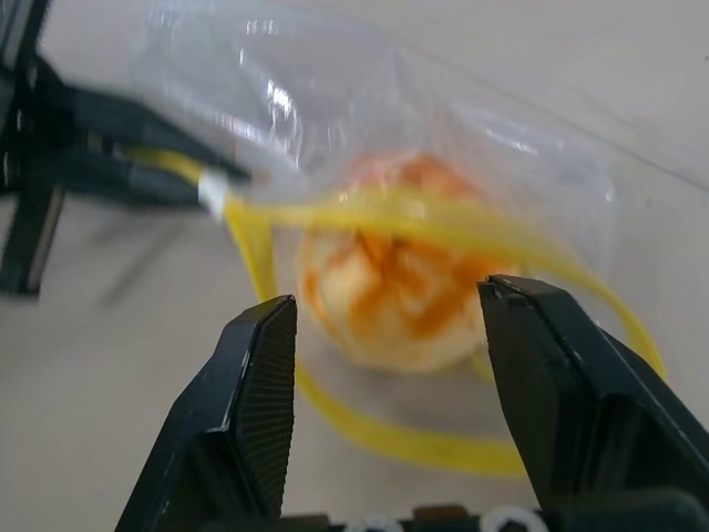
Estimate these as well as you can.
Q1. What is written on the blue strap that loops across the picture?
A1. The strap is yellow, with no visible writing.

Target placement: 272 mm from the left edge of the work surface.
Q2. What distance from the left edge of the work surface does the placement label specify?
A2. 272 mm

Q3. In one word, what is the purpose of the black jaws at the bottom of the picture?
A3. Gripping

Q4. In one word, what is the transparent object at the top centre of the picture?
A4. Bag

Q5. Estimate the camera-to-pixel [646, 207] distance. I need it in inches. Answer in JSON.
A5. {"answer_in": 7.4}

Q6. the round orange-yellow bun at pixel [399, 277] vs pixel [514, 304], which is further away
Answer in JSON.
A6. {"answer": "round orange-yellow bun at pixel [399, 277]"}

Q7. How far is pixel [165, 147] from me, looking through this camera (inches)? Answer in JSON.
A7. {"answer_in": 6.8}

